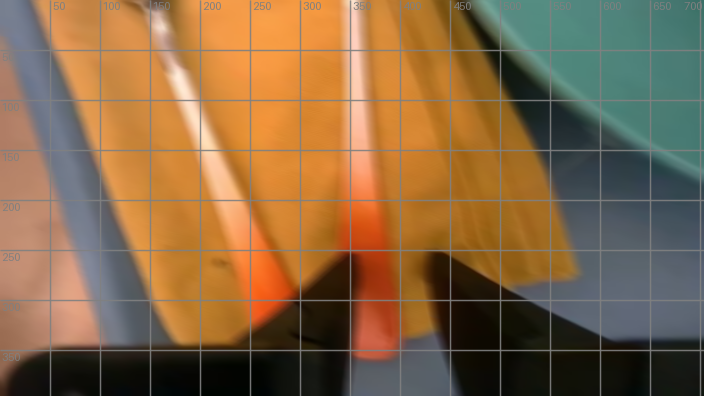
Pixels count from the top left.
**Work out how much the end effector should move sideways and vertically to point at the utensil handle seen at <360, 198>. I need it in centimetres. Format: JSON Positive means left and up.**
{"left_cm": 0.8, "up_cm": 1.7}

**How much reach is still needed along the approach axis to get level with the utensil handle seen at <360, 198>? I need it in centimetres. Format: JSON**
{"answer_cm": 1.3}

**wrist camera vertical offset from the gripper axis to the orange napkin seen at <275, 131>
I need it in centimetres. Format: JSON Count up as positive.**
{"up_cm": 3.6}

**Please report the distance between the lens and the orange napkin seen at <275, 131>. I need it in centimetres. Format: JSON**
{"answer_cm": 12.1}

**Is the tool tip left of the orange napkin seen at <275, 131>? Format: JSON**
{"answer": false}

